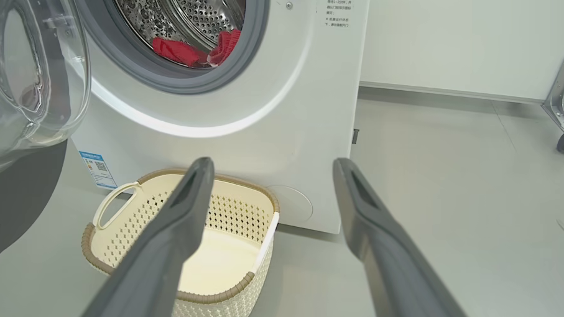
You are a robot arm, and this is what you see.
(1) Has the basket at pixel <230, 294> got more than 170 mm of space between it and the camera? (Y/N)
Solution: Y.
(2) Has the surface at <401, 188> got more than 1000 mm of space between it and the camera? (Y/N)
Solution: N.
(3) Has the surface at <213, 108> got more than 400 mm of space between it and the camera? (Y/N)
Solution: Y.
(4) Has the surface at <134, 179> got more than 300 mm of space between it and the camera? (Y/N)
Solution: Y.
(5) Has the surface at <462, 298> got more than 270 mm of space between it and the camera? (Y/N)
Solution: Y.
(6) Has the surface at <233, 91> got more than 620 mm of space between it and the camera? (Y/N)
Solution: N.
